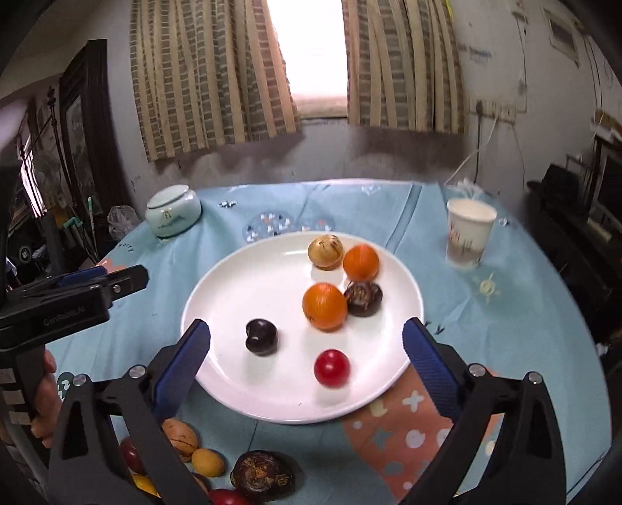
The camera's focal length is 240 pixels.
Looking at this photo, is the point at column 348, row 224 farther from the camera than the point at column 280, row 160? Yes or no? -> No
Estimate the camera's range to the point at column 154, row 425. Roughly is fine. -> ~4 cm
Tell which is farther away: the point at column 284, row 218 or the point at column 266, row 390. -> The point at column 284, row 218
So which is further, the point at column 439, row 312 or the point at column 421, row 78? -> The point at column 421, row 78
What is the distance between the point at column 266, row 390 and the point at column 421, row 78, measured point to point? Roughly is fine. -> ~89 cm
